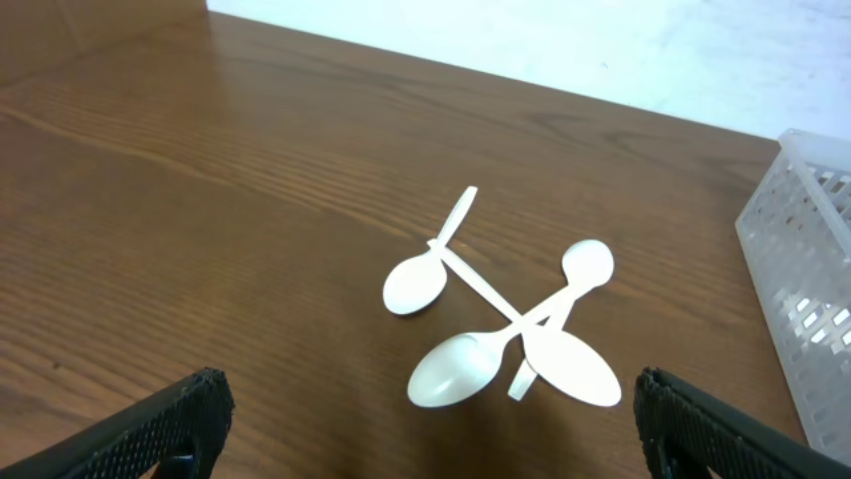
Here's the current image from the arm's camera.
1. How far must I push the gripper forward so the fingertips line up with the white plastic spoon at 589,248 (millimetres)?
approximately 237mm
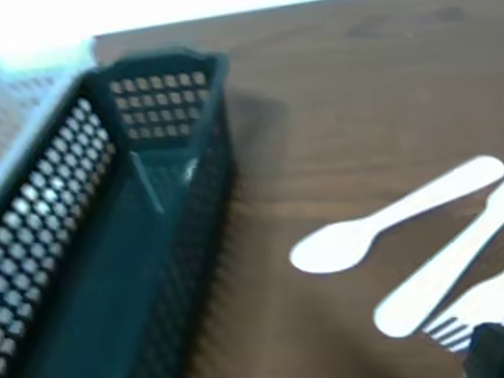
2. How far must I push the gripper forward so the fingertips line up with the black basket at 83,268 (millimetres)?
approximately 231mm
